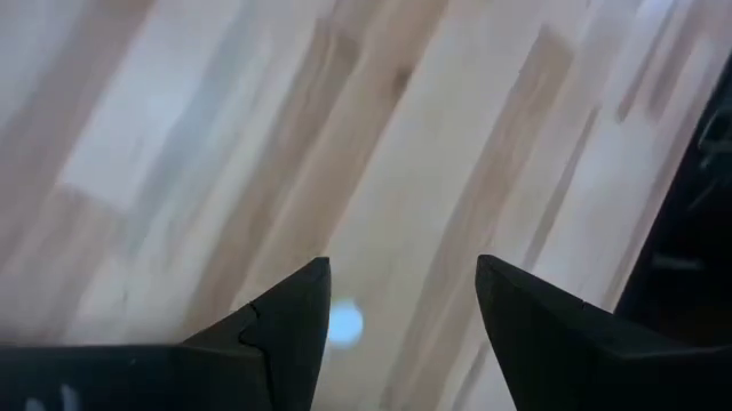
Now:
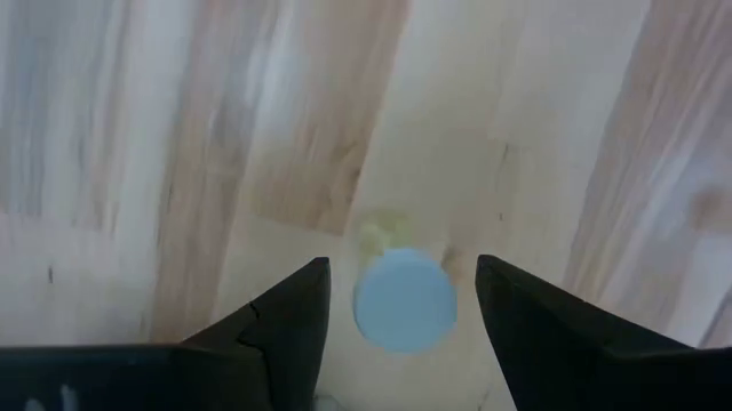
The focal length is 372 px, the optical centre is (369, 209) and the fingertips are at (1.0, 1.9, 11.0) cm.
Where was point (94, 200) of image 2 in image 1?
[172, 251]
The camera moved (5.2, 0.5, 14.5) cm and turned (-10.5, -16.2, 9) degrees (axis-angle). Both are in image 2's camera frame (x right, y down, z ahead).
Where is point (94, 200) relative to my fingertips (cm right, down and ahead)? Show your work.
Match in image 1: (172, 251)
Lens distortion: small
Without the rotation = (172, 251) rotated by (10.5, 16.2, -9) degrees = (296, 201)
Parallax in x = 296 - 94 = 202 px
Pixels from centre = 296 - 369 = -73 px
Depth = (focal length · move right - pixels from centre · move ahead) / parallax = (372 · 5.2 - (-73) · 14.5) / 202 = (1934.4 - (-1058.5)) / 202 = 2992.9 / 202 = 14.8 cm
Right of the camera ≈ -11.1 cm
Down from the camera ≈ -0.4 cm
From the fingertips = (right, down, depth) - fingertips = (-11.1, -0.4, 14.8) - (1.0, 1.9, 11.0) = (-12.1, -2.3, 3.8) cm
Between the fingers? no
